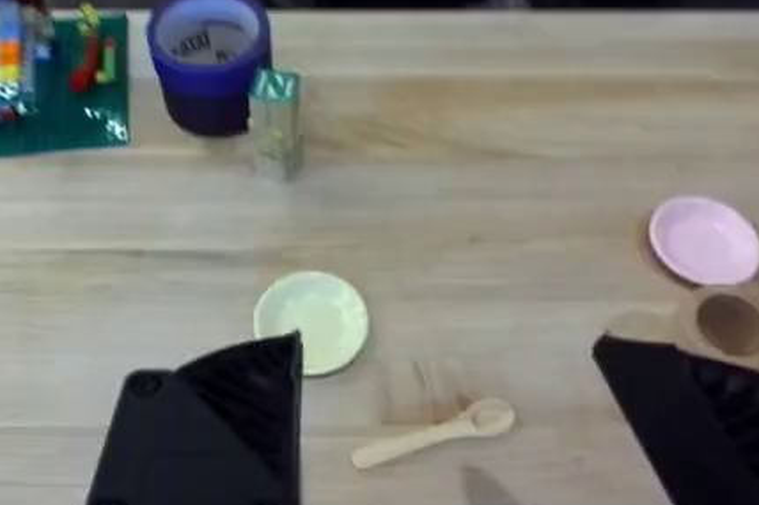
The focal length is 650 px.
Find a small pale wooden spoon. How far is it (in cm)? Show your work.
Location: (485, 420)
Endpoints: (354, 462), (514, 409)
Size in pixels = √((514 - 354)² + (462 - 409)²) = 169 px
Physical size ≈ 11.2 cm
Distance = focal length · physical size / size in pixels = 650 · 11.2 / 169 = 43.1 cm
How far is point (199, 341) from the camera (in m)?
0.455
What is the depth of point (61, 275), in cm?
48.1
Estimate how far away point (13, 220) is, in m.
0.503
